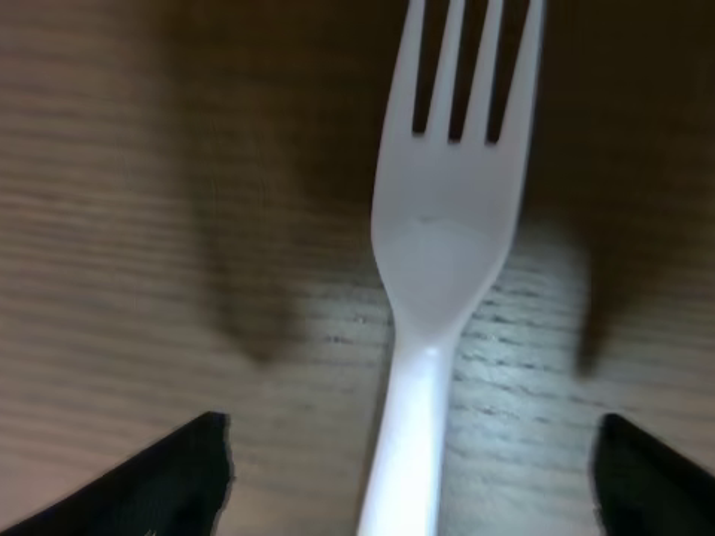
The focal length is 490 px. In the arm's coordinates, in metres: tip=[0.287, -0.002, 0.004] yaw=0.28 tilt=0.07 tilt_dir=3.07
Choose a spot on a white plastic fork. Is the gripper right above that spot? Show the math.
White plastic fork: at (449, 183)
Going straight down, the gripper lands at: (401, 422)
Offset right in the image ≈ 0.007 m
Offset up in the image ≈ 0.049 m
Image right, in the arm's axes = (cos(yaw), sin(yaw)) = (cos(0.28), sin(0.28)) = (0.961, 0.276)
Image up, in the arm's axes = (-sin(yaw), cos(yaw)) = (-0.276, 0.961)
Move = offset right × image right + offset up × image up = 0.007 × (0.961, 0.276) + 0.049 × (-0.276, 0.961) = (-0.007, 0.049) m
New position = tip + move = (0.287, -0.002) + (-0.007, 0.049) = (0.280, 0.047) m
Length of the move = √((-0.007)² + 0.049²) = 0.049 m
Lined up (within 0.02 m)? 0.049 ≥ 0.02, so no
